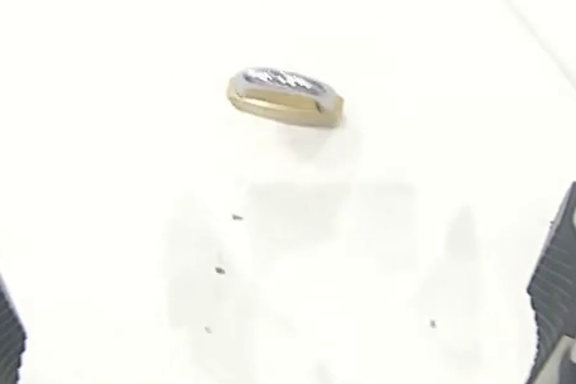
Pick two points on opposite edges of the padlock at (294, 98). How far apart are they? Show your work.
True size ≈ 4.5 cm
Opposite edges: (227, 85), (342, 108)
Size in the image = √((342 - 227)² + (108 - 85)²) = 117 px
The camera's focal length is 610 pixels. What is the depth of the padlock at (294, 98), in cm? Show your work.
Distance = focal length · true size / size in the image = 610 · 4.5 / 117 = 23.5 cm
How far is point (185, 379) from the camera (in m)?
0.257
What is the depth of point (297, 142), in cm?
26.0
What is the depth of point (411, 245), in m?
0.256
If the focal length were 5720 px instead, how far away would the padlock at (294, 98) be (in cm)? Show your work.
Distance = focal length · true size / size in the image = 5720 · 4.5 / 117 = 220.0 cm
